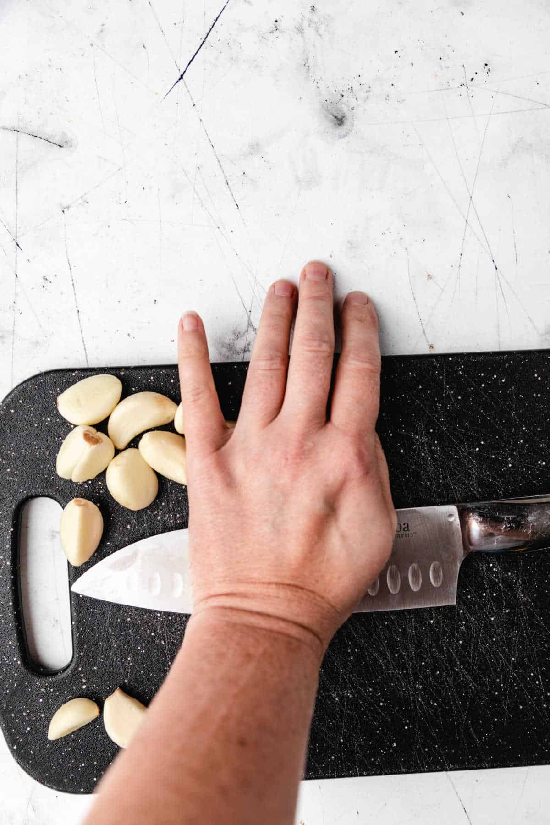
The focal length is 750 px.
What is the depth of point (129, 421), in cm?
36.1
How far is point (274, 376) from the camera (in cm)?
33.8
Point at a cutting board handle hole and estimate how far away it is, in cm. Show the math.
Pixel: (45, 587)
Endpoints: (38, 498), (49, 672)
Apparent size = sqrt((49 - 38)^2 + (672 - 498)^2) = 174 px
True size ≈ 8.8 cm
Distance = focal length * true size / apparent size = 750 * 8.8 / 174 = 37.9 cm
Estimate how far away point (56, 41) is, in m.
0.374
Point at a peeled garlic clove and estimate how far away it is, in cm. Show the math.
Pixel: (80, 530)
Endpoints: (77, 566), (83, 498)
Apparent size = sqrt((83 - 77)^2 + (566 - 498)^2) = 68 px
True size ≈ 3.3 cm
Distance = focal length * true size / apparent size = 750 * 3.3 / 68 = 36.4 cm
